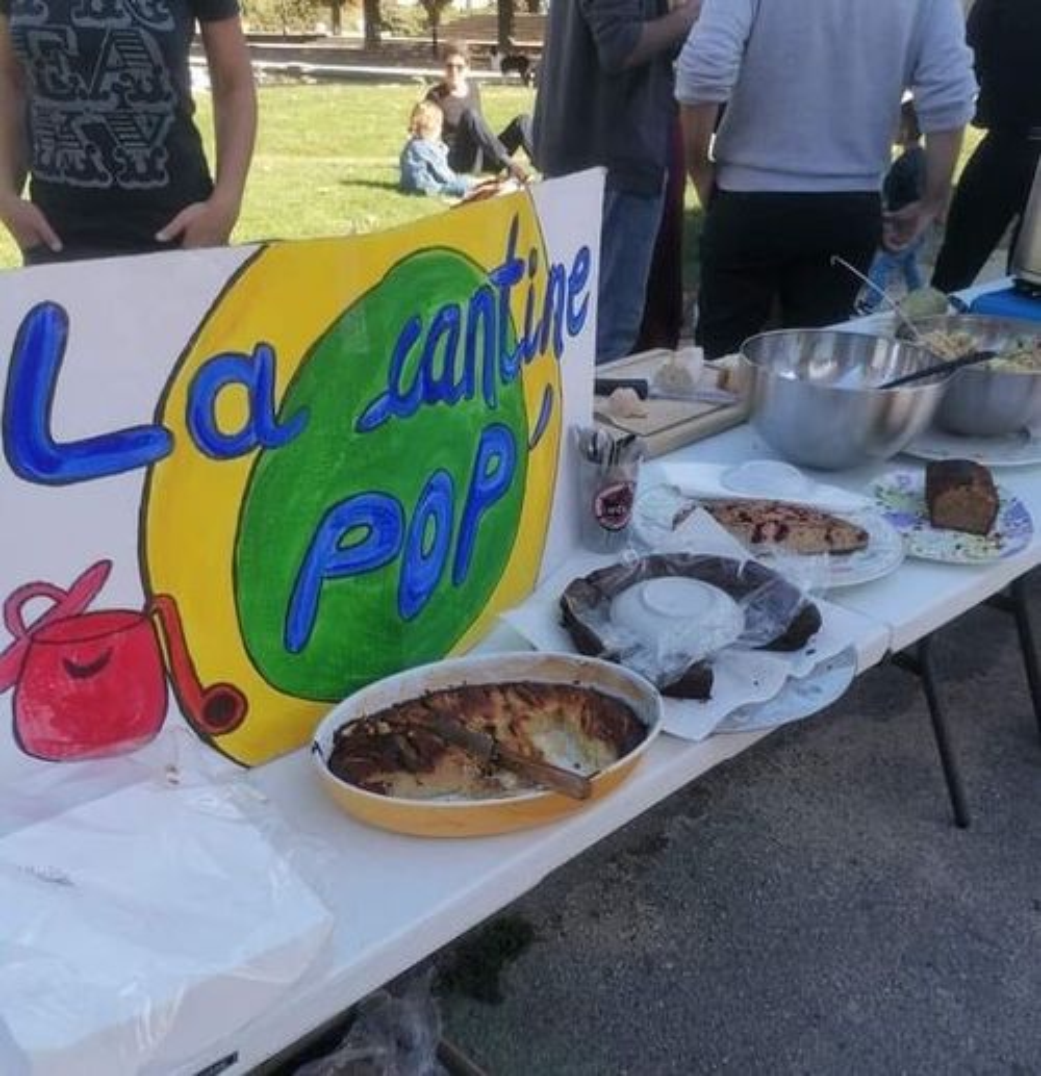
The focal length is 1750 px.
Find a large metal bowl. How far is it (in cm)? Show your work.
Location: (838, 396)
Edge pixels: (750, 386), (935, 406)
Apparent size = sqrt((935 - 750)^2 + (406 - 386)^2) = 186 px
Real size: about 25.8 cm
Distance from the camera = focal length * real size / apparent size = 1750 * 25.8 / 186 = 242.7 cm
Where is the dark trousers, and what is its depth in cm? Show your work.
Location: (781, 261)
Edge pixels: (698, 309), (879, 207)
Apparent size = sqrt((879 - 698)^2 + (309 - 207)^2) = 208 px
Real size: about 41.6 cm
Distance from the camera = focal length * real size / apparent size = 1750 * 41.6 / 208 = 350.0 cm
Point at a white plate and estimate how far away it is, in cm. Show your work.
Location: (792, 565)
Edge pixels: (633, 519), (902, 562)
Apparent size = sqrt((902 - 633)^2 + (562 - 519)^2) = 272 px
Real size: about 33.9 cm
Distance from the camera = focal length * real size / apparent size = 1750 * 33.9 / 272 = 218.1 cm
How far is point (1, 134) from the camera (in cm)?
289.8
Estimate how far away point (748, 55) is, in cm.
322.7
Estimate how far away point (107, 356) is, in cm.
161.2
